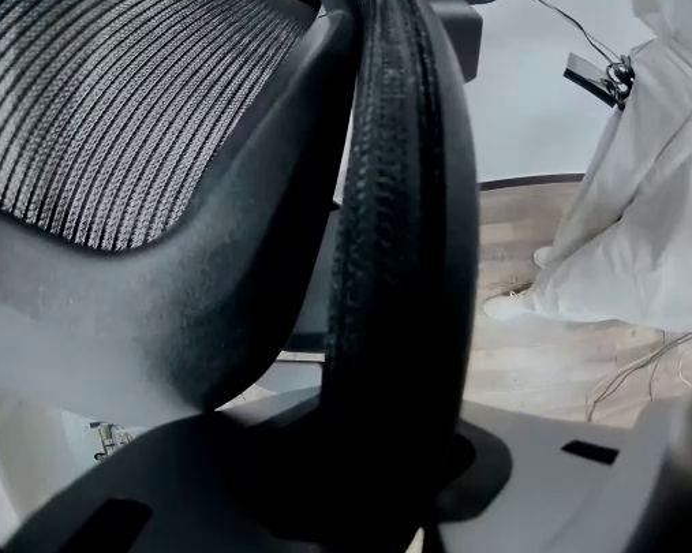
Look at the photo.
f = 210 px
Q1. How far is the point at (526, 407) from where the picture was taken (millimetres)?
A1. That's 578 mm.

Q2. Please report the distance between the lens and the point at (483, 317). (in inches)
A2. It's 30.1 in away.

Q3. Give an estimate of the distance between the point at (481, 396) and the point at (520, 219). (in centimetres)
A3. roughly 83.7 cm

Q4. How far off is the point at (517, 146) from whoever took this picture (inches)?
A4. Estimated at 25.9 in.

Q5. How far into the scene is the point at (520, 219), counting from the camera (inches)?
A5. I'd say 29.9 in.

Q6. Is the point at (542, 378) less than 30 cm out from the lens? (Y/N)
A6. N

